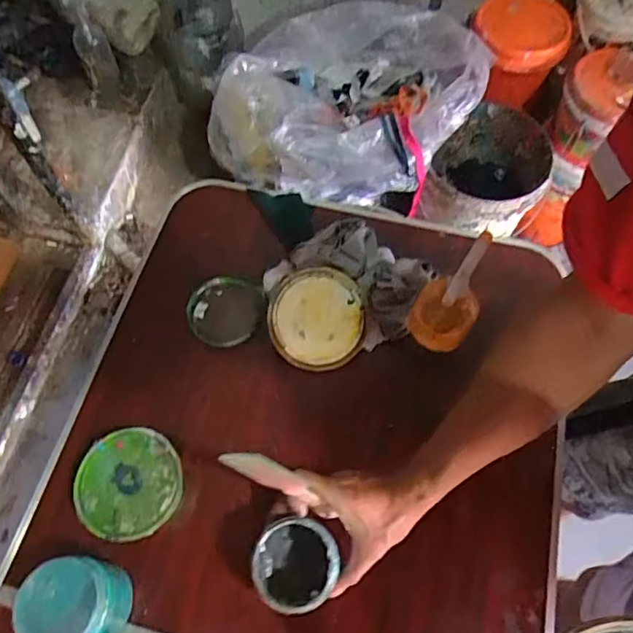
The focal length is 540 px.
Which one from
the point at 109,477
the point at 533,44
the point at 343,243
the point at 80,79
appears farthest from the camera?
the point at 80,79

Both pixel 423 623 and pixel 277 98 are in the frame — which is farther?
pixel 277 98

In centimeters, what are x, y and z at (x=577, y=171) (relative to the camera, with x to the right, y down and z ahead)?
(61.3, -34.3, 127.6)

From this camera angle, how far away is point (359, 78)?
1.322 m

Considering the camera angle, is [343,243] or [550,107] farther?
[550,107]

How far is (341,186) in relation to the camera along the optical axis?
129.7cm

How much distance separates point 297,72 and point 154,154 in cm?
56.9

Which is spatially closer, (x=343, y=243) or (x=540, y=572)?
(x=540, y=572)

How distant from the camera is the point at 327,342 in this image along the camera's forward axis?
27.66 inches

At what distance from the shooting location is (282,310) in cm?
69.8

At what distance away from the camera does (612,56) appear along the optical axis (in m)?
1.153

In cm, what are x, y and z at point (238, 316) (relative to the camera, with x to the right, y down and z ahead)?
(-10.5, -0.1, 72.3)

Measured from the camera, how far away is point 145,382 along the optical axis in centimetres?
69.3

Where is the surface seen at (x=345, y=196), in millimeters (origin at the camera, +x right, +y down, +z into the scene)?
(70, -296, 1327)

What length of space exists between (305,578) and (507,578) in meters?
0.222

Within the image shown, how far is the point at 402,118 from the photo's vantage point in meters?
1.188

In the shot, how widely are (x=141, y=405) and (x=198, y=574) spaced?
8.33 inches

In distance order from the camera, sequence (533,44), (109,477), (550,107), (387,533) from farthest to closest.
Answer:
(550,107)
(533,44)
(109,477)
(387,533)

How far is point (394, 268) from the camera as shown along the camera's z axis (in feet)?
2.369

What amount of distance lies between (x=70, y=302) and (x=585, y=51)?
1403 mm

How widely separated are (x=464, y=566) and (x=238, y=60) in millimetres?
1056

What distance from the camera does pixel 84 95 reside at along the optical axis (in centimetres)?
155.2

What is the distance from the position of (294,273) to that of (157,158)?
1.142 m
